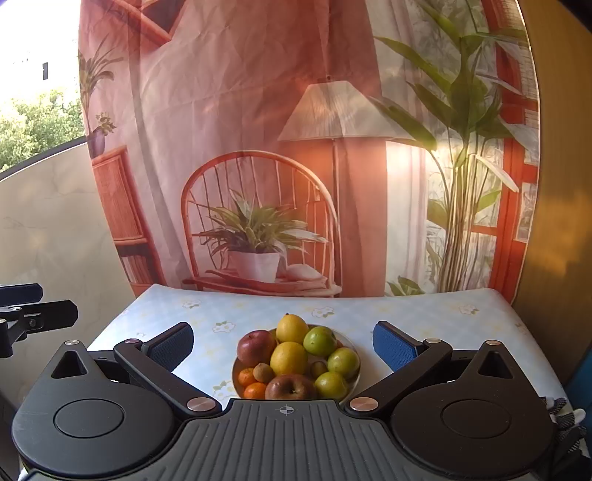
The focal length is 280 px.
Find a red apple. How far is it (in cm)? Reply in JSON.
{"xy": [256, 347], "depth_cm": 39.6}
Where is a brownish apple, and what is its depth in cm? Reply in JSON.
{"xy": [291, 387], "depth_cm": 31.9}
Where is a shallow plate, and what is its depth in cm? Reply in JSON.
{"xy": [349, 343], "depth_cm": 41.9}
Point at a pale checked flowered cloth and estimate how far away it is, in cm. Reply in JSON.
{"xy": [229, 315], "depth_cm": 57.8}
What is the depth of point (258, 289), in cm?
73.6
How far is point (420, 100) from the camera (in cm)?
43.8
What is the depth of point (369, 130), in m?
0.493
